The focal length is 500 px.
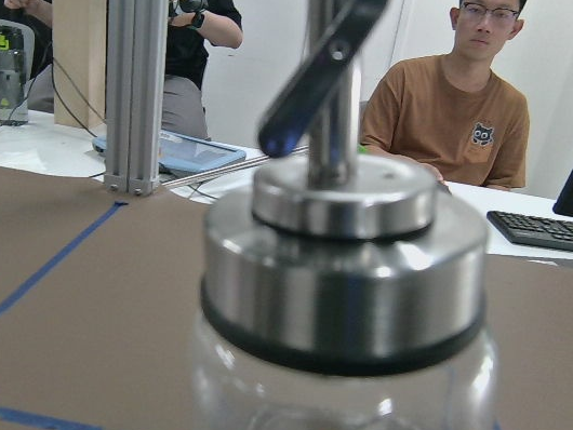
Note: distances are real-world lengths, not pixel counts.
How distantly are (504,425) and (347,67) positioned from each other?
313 mm

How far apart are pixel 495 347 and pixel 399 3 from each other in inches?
86.05

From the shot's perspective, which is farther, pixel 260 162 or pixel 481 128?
pixel 481 128

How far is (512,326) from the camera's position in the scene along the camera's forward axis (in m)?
0.515

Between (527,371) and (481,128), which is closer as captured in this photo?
(527,371)

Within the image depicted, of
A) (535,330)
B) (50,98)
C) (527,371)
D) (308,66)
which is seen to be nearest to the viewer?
(308,66)

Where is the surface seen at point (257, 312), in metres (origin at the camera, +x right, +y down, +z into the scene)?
(-0.013, 0.045, 0.232)

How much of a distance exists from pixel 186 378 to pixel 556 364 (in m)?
0.335

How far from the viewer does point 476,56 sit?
144.2 centimetres

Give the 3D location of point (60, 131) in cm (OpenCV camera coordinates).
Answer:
(-56.9, -21.1, 124.4)

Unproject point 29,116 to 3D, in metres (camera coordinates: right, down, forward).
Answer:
(-0.692, -0.267, 1.330)

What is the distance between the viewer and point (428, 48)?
7.855ft

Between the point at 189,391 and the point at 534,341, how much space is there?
0.338 m

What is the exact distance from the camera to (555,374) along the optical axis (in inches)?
17.72

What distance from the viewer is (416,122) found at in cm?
150.1

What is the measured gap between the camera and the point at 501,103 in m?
1.495

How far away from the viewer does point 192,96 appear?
1574 millimetres

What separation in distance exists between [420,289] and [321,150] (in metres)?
0.084

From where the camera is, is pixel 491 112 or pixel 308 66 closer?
pixel 308 66

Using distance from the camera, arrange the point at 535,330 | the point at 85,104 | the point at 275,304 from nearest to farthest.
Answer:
the point at 275,304
the point at 535,330
the point at 85,104

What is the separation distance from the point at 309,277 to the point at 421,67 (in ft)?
4.668

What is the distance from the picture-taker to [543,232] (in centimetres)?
102.6

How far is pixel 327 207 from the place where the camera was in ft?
0.750
